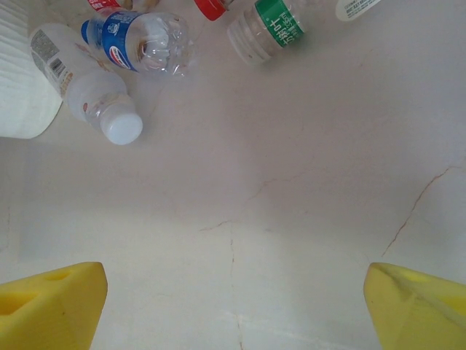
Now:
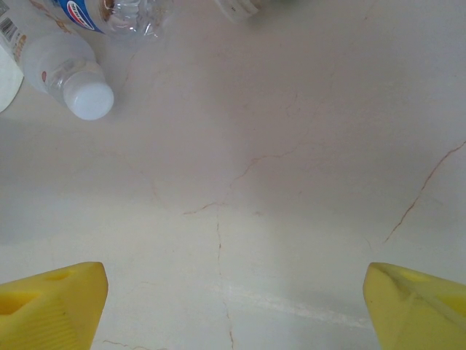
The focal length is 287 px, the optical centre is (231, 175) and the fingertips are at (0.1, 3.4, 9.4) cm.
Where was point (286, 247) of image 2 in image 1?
[294, 262]
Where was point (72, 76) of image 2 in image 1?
[108, 107]
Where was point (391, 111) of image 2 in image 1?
[384, 143]
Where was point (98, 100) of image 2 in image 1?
[129, 128]
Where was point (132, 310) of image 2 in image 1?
[148, 321]
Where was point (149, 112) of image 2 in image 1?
[173, 139]
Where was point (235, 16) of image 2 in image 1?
[251, 61]
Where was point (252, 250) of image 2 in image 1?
[263, 264]
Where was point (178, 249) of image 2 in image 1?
[194, 262]
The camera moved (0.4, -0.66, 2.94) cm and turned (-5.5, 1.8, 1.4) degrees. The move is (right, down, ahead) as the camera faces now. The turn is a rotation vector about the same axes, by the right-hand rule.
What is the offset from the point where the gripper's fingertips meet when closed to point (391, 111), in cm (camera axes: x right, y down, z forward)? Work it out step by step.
Same point in image 1: (384, 143)
Lens distortion: small
Without the rotation = (384, 143) rotated by (5.5, -1.8, -1.4) degrees = (374, 112)
Disparity in x = 374 − 391 = -17 px
Pixels from centre = 374 − 231 = 143 px
Depth = (focal length × move right − pixels from centre × move ahead) / disparity = (287 × 0.4 − 143 × 2.94) / (-17) = (114.8 − 420.42) / (-17) = -305.62 / (-17) = 18.0 cm
Right of the camera = (x − centre x) × depth / focal length = (391 − 231) × 18.0 / 287 = 10.0 cm
Down from the camera = (y − centre y) × depth / focal length = (111 − 175) × 18.0 / 287 = -4.0 cm
Offset = (right, down, depth) − fingertips = (10.0, -4.0, 18.0) − (0.1, 3.4, 9.4) = (9.9, -7.4, 8.6) cm
Between the fingers? no
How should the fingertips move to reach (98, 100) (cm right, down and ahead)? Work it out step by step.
Same point in image 1: (129, 128)
Lens distortion: small
Without the rotation = (129, 128) rotated by (5.5, -1.8, -1.4) degrees = (115, 101)
Disparity in x = 115 − 98 = 17 px
Pixels from centre = 115 − 231 = -116 px
Depth = (focal length × move right − pixels from centre × move ahead) / disparity = (287 × 0.4 − (-116) × 2.94) / 17 = (114.8 − (-341.04)) / 17 = 455.84 / 17 = 26.8 cm
Right of the camera = (x − centre x) × depth / focal length = (98 − 231) × 26.8 / 287 = -12.4 cm
Down from the camera = (y − centre y) × depth / focal length = (100 − 175) × 26.8 / 287 = -7.0 cm
Offset = (right, down, depth) − fingertips = (-12.4, -7.0, 26.8) − (0.1, 3.4, 9.4) = (-12.5, -10.4, 17.4) cm
Between the fingers? no
